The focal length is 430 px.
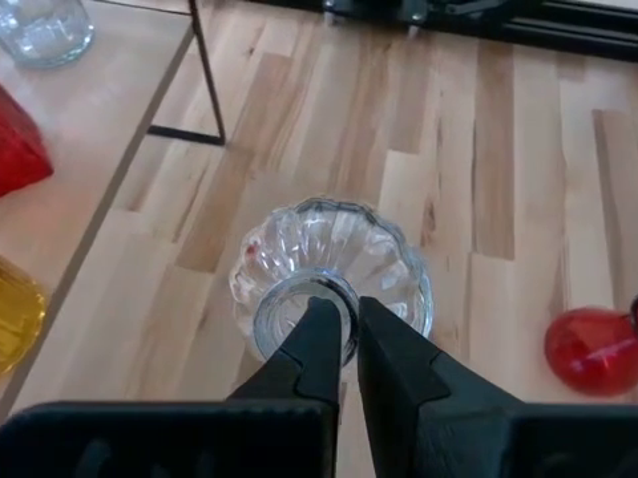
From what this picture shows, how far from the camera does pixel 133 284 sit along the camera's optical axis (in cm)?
37.8

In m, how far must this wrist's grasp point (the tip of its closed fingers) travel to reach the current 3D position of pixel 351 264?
0.028

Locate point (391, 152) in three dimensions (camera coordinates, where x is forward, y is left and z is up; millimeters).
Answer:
(458, -76, 92)

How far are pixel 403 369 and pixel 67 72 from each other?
0.322m

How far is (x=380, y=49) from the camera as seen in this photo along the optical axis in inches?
20.90

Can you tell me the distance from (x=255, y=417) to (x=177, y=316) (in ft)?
1.166

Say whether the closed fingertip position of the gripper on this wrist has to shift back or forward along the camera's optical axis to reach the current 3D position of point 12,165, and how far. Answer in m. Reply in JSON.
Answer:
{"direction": "forward", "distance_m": 0.128}

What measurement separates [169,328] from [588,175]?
443mm

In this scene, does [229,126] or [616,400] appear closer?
[616,400]

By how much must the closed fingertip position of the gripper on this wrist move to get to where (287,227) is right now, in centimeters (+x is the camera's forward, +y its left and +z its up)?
(3.3, 1.9, 2.4)

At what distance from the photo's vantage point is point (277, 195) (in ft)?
1.401

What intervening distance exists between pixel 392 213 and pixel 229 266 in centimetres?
16.5

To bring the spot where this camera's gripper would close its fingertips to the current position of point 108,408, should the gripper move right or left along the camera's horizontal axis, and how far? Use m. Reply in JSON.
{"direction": "left", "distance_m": 0.026}

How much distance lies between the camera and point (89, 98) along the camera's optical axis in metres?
0.283

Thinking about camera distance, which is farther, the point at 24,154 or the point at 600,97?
the point at 600,97

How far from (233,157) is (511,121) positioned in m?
0.310

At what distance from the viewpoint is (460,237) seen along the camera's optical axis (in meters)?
0.414

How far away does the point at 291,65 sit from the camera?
1.682 feet

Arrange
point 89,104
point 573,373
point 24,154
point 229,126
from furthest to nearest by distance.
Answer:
point 229,126
point 573,373
point 89,104
point 24,154

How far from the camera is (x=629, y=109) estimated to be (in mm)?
500

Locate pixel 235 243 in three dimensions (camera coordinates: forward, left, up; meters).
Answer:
(0.401, 0.078, -0.004)

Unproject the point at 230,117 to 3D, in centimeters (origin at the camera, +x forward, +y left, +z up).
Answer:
(47.2, 9.7, 13.3)

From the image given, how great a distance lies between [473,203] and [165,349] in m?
0.318

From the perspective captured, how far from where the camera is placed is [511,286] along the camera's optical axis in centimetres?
39.2

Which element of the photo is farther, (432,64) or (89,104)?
(432,64)

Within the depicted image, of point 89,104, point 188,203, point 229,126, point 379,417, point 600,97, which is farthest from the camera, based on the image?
point 600,97

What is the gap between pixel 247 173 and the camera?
439mm
